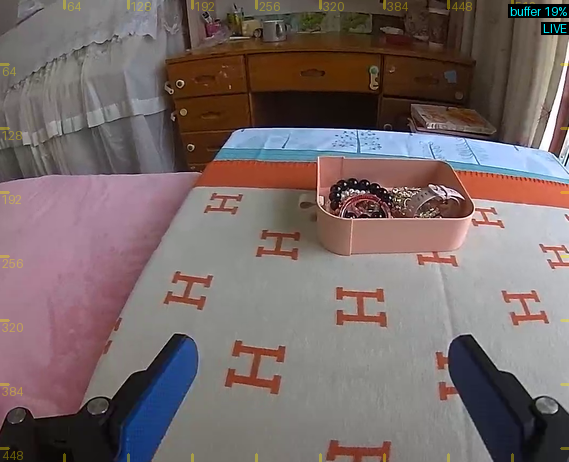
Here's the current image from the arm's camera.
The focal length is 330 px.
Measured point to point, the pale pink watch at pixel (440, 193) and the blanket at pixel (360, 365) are 20.1 centimetres apart.
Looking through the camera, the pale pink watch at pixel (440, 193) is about 32.6 centimetres away.
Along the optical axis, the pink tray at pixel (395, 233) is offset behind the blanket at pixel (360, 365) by 7.5 centimetres.
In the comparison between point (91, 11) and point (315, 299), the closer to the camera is point (315, 299).
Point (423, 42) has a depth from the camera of 116.7 centimetres.
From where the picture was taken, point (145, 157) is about 134.6 centimetres away.
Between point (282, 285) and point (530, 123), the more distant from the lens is point (530, 123).
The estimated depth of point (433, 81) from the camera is 102.1 centimetres.
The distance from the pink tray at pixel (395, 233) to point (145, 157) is 129.8 centimetres.
